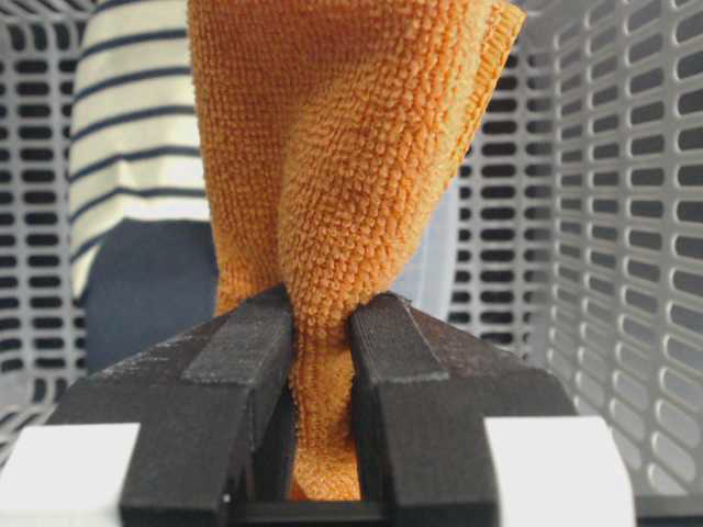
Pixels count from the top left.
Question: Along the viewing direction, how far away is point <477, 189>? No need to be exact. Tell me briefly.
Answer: From the lens, point <477, 189> is about 44 centimetres away.

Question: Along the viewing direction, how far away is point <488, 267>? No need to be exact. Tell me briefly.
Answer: From the lens, point <488, 267> is about 45 centimetres away.

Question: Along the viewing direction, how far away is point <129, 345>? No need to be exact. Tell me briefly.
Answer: From the lens, point <129, 345> is about 32 centimetres away.

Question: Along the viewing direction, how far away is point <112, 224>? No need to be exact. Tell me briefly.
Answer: From the lens, point <112, 224> is about 31 centimetres away.

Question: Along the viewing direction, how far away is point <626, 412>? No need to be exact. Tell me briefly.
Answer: From the lens, point <626, 412> is about 36 centimetres away.

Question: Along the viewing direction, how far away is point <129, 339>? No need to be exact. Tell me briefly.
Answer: From the lens, point <129, 339> is about 32 centimetres away.

